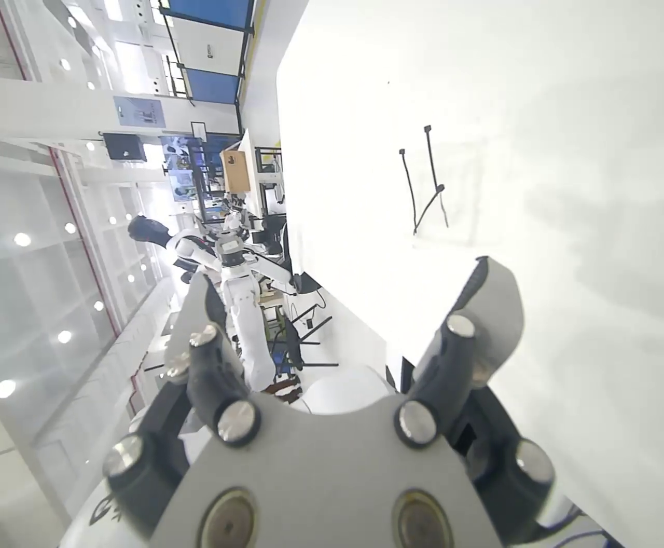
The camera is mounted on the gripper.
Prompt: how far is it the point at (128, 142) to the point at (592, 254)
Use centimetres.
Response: The 3D distance between the point at (128, 142) and the point at (592, 254) comes to 626.6 cm.

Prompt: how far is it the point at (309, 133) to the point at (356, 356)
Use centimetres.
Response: The 3D distance between the point at (309, 133) and the point at (356, 356) comes to 201.7 cm.

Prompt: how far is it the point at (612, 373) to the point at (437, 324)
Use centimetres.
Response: The 3D distance between the point at (612, 373) and the point at (437, 324) comes to 14.1 cm.

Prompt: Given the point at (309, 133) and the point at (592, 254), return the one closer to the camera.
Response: Looking at the point at (309, 133) and the point at (592, 254), the camera sits closer to the point at (592, 254).

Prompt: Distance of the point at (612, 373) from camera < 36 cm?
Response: yes

